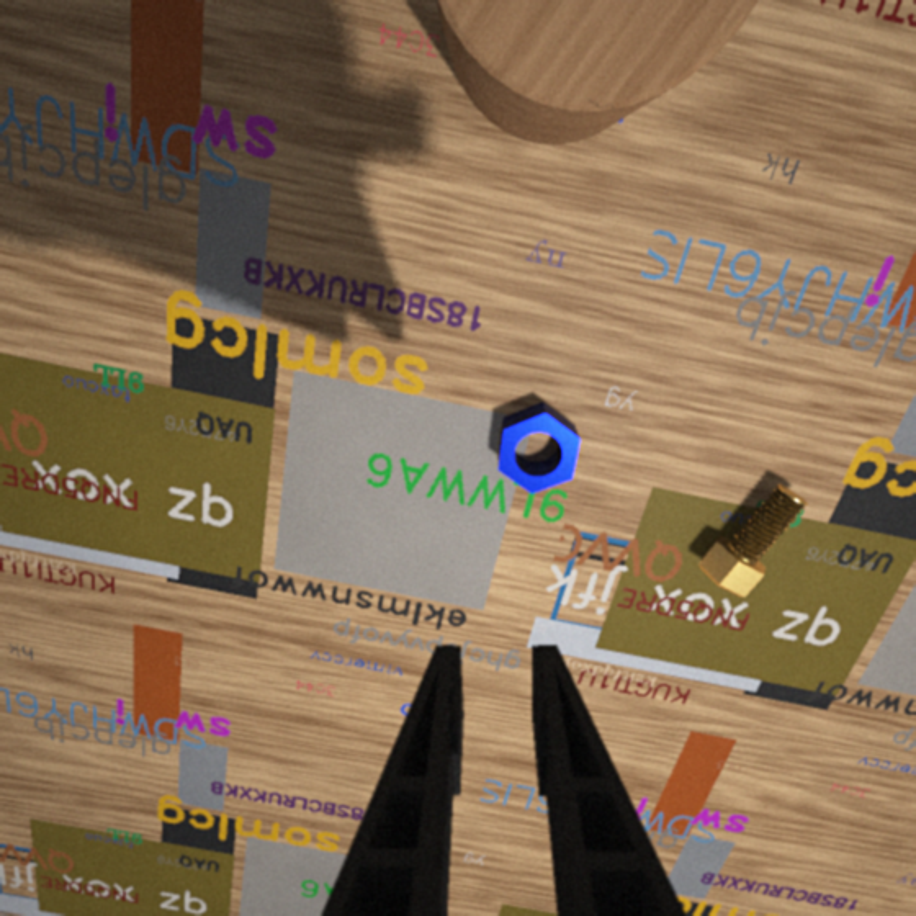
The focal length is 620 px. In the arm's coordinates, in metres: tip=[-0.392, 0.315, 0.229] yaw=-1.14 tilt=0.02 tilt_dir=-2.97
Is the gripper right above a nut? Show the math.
Nut: pixel (543, 468)
Spot straight below the gripper: (492, 420)
Gap right in the image: about 0.017 m
Gap up in the image: about -0.016 m
Image right, in the arm's axes = (cos(yaw), sin(yaw)) = (cos(-1.14), sin(-1.14)) = (0.418, -0.909)
Image up, in the arm's axes = (-sin(yaw), cos(yaw)) = (0.909, 0.418)
Move = gap right * image right + gap up * image up = 0.017 * (0.418, -0.909) + (-0.016) * (0.909, 0.418) = (-0.007, -0.022) m
Goal = tip + move = (-0.392, 0.315) + (-0.007, -0.022) = (-0.399, 0.293) m
Distance to move = sqrt((-0.007)^2 + (-0.022)^2) = 0.023 m
Lined up (within 0.02 m)? 0.023 >= 0.02, so no
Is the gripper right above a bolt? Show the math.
Bolt: pixel (751, 543)
Spot straight below the gripper: (492, 420)
Gap right in the image: about 0.090 m
Gap up in the image: about -0.044 m
Image right, in the arm's axes = (cos(yaw), sin(yaw)) = (cos(-1.14), sin(-1.14)) = (0.418, -0.909)
Image up, in the arm's axes = (-sin(yaw), cos(yaw)) = (0.909, 0.418)
Move = gap right * image right + gap up * image up = 0.090 * (0.418, -0.909) + (-0.044) * (0.909, 0.418) = (-0.002, -0.100) m
Goal = tip + move = (-0.392, 0.315) + (-0.002, -0.100) = (-0.394, 0.215) m
Distance to move = sqrt((-0.002)^2 + (-0.100)^2) = 0.100 m
Lined up (within 0.02 m)? 0.100 >= 0.02, so no
